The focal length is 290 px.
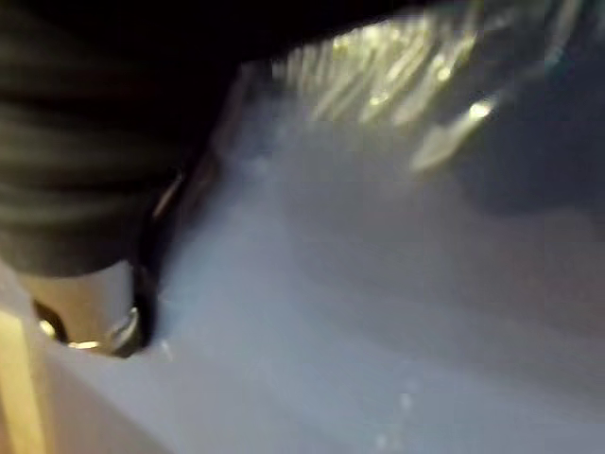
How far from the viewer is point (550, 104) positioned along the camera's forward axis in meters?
0.062

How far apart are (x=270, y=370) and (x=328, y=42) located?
9.6cm

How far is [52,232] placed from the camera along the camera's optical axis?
0.228 feet

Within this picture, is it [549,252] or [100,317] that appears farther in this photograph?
[100,317]

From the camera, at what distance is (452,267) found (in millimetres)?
71

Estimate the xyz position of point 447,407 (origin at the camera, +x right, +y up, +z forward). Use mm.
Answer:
(40, -44, 74)

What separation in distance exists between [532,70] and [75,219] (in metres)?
0.110

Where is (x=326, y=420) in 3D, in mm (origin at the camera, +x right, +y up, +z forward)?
(10, -57, 89)

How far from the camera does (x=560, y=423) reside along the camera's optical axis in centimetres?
6.6

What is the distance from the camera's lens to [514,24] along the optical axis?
0.064 meters

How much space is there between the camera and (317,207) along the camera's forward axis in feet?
0.272

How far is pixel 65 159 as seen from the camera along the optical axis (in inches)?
2.38

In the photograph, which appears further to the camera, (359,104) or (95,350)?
(95,350)

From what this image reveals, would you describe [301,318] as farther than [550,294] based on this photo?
Yes

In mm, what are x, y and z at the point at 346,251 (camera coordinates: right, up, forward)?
(15, -4, 81)

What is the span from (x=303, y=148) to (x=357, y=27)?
0.032 meters

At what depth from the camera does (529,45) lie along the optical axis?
0.063 metres

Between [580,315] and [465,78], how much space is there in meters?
0.058

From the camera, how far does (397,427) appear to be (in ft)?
0.263

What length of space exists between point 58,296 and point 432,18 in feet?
0.407
